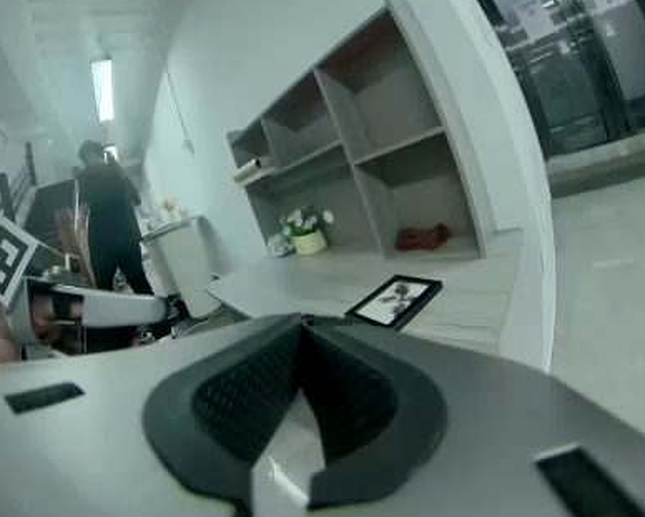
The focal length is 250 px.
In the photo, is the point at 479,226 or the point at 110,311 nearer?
the point at 110,311

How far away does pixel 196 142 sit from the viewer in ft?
5.182

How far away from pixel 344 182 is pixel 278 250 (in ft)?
1.452

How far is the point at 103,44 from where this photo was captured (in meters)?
1.234

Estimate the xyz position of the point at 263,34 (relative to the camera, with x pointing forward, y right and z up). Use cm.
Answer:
(71.7, -22.9, 88.4)

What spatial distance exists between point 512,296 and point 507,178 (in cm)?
29.2

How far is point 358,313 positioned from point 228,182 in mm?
1322

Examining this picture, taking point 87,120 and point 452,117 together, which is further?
point 87,120

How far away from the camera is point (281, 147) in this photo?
82.1 cm

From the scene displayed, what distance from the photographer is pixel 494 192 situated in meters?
0.523

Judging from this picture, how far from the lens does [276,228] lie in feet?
3.847

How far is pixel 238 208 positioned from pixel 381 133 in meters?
1.135

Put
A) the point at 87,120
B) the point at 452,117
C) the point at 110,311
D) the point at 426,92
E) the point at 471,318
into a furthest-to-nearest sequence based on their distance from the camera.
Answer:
the point at 87,120
the point at 426,92
the point at 452,117
the point at 471,318
the point at 110,311

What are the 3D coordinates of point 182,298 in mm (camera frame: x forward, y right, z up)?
(1837, -1082, -356)

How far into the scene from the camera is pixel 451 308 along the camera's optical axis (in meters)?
0.405

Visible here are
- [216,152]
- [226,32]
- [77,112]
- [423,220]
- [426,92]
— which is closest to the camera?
[426,92]

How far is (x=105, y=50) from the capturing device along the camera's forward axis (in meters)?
1.319

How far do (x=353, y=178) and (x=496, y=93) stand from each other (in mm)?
487

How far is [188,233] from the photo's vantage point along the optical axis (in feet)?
6.055

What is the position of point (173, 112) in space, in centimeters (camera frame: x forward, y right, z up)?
(171.7, -132.9, 123.4)

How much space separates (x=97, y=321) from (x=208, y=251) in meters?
2.449

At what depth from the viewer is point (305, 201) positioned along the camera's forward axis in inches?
40.16

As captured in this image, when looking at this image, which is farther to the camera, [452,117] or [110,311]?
[452,117]
